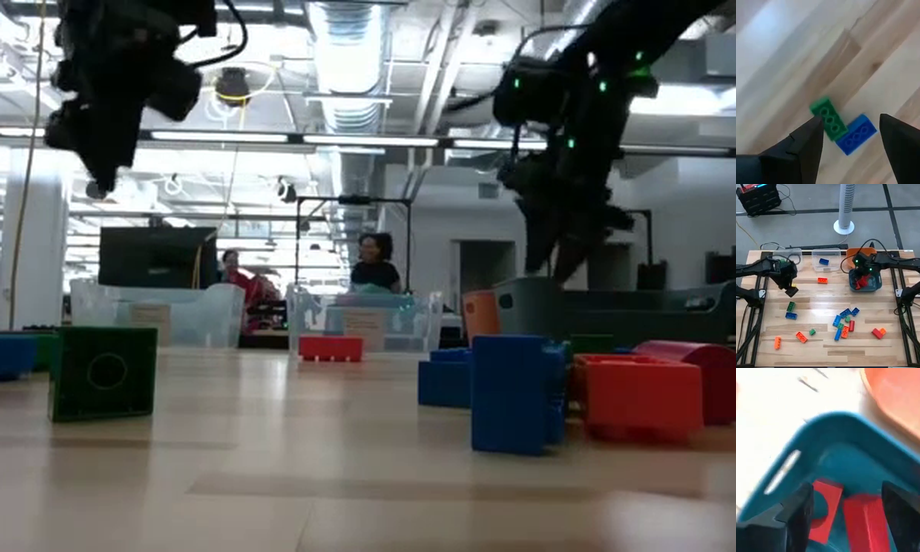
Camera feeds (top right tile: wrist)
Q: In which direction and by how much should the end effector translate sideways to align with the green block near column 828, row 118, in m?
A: 0.021 m left to line up with the green block near column 828, row 118.
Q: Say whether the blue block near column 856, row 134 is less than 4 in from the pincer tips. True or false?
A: False.
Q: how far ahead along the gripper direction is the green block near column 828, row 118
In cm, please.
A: About 11.8 cm along the axis.
